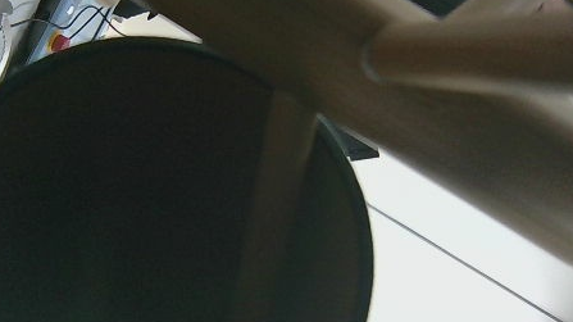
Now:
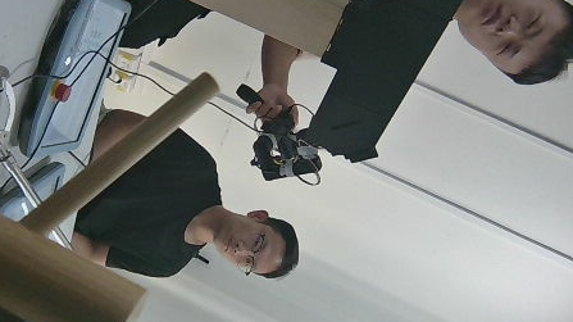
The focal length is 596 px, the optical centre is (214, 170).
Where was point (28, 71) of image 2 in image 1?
[26, 14]
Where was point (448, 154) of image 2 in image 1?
[400, 174]
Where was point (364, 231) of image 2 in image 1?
hidden
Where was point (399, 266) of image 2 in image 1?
hidden
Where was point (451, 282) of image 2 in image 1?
[388, 302]
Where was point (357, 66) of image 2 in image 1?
hidden
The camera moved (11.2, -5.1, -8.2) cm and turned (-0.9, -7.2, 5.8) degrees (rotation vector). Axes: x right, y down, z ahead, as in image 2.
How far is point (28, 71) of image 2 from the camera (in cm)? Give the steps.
Same point in image 1: (26, 14)
Lens distortion: small
Corrected for the turn = (26, 14) rotated by (0.9, 7.2, -5.8) degrees = (90, 25)
Disparity in x = 90 - 28 = 62 px
Pixels from centre = 90 - 214 = -124 px
Depth = (focal length * move right - pixels from centre * move ahead) / disparity = (596 * 11.2 - (-124) * (-8.2)) / 62 = (6675.2 - 1016.8) / 62 = 5658.4 / 62 = 91.3 cm
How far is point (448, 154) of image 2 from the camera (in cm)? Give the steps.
Same point in image 1: (400, 174)
Lens distortion: small
Corrected for the turn = (400, 174) rotated by (0.9, 7.2, -5.8) degrees = (485, 141)
Disparity in x = 485 - 448 = 37 px
Pixels from centre = 485 - 214 = 271 px
Depth = (focal length * move right - pixels from centre * move ahead) / disparity = (596 * 11.2 - 271 * (-8.2)) / 37 = (6675.2 - (-2222.2)) / 37 = 8897.4 / 37 = 240.5 cm
